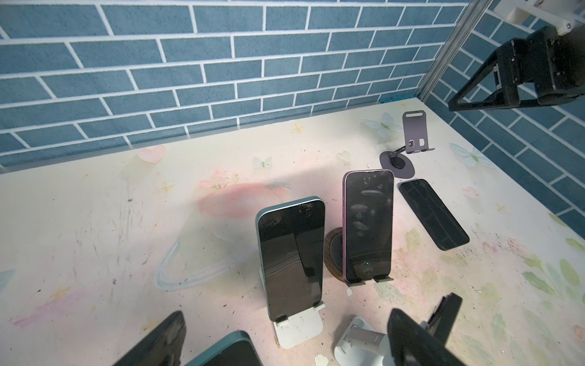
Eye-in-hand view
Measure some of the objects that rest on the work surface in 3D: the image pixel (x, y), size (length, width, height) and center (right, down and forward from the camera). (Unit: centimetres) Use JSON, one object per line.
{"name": "black smartphone", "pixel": [368, 199], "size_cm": [10.5, 6.8, 13.8], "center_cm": [9.8, 7.2, 29.6]}

